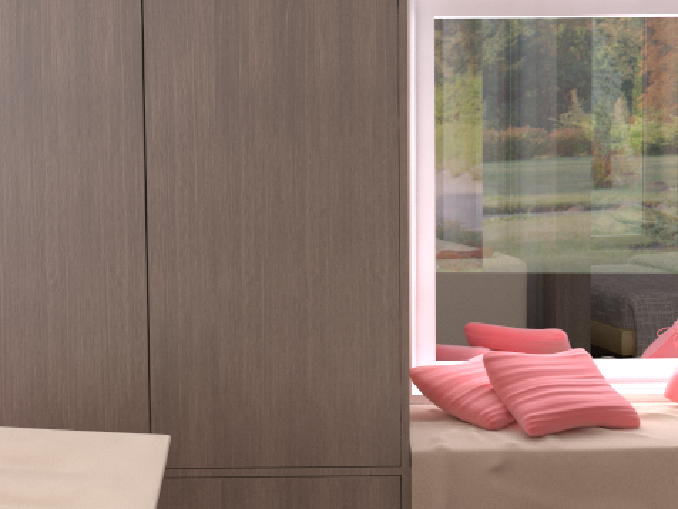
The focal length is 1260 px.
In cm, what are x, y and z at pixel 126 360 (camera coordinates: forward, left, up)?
(343, 57, -28)

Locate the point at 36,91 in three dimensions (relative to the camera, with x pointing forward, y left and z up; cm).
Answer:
(338, 81, 43)

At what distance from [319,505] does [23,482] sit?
1.03m

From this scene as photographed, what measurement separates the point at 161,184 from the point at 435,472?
1070mm

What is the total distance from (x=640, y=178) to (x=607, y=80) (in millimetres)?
337

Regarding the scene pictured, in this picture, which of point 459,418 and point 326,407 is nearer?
point 326,407

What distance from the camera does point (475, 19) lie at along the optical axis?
4.05 m

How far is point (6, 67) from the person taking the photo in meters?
3.37

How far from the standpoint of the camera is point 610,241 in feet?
13.5

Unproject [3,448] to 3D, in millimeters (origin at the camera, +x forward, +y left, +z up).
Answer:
(2684, 705, -407)

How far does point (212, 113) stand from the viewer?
3.37 meters

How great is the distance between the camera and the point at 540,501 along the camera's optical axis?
11.2ft

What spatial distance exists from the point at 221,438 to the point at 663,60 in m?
1.87

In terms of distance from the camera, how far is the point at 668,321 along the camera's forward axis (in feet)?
13.5

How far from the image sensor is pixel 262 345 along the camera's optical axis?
3424mm

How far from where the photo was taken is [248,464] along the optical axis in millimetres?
3453

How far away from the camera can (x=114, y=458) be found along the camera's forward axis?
8.59ft

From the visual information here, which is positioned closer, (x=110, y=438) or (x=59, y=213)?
(x=110, y=438)

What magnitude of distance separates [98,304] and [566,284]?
156 centimetres

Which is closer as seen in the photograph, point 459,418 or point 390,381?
point 390,381

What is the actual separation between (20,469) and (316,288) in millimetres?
1017

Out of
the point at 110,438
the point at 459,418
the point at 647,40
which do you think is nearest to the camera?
the point at 110,438

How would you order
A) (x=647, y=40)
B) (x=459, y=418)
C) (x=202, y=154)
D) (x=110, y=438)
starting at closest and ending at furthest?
(x=110, y=438) < (x=202, y=154) < (x=459, y=418) < (x=647, y=40)
